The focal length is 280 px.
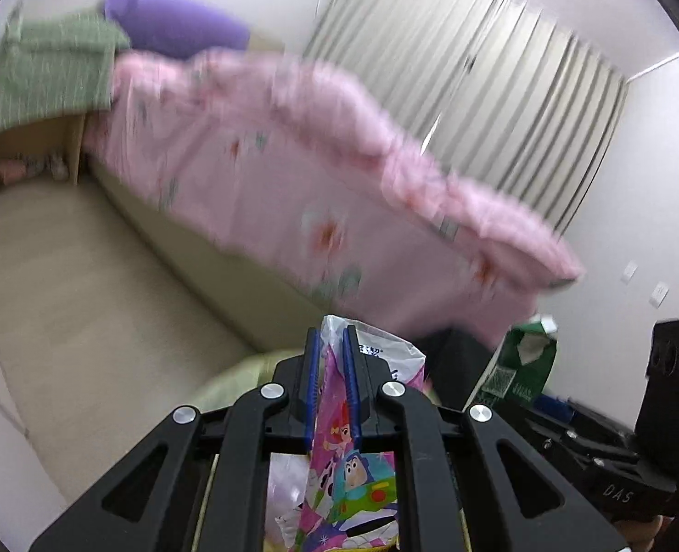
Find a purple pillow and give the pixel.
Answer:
(171, 22)

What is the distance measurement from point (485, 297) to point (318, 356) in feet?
1.608

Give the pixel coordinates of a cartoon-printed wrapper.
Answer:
(345, 472)

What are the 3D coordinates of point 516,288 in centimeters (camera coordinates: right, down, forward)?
(35.0, 2.7, 47.8)

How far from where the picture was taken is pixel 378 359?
101mm

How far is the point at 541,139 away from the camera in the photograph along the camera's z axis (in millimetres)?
1606

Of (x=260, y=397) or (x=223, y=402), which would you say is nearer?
(x=260, y=397)

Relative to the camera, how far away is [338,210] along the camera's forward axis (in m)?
0.552

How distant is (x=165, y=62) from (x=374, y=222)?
129.6 cm

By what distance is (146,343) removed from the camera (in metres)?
0.622

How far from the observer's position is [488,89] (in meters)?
1.638

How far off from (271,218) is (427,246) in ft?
1.122

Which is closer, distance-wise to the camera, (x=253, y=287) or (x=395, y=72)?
(x=253, y=287)

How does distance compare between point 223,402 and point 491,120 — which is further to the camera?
point 491,120

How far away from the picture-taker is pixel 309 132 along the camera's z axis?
51.3 cm

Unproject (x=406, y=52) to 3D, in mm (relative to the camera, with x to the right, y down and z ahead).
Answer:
(585, -1860, 1759)

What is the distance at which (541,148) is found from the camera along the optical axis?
1634 mm

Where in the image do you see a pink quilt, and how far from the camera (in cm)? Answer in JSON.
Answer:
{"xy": [313, 183], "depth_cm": 55.2}

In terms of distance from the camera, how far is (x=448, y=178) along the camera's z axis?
0.534 metres

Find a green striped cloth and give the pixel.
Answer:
(56, 82)

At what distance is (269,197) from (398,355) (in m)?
0.545
